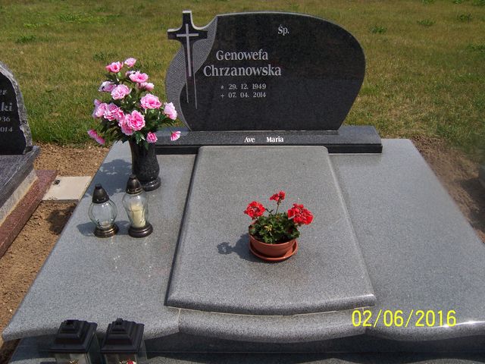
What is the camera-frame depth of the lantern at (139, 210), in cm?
179.1
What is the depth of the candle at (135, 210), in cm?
179.1
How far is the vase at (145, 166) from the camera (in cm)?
210.2
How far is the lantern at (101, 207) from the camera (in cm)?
194.0
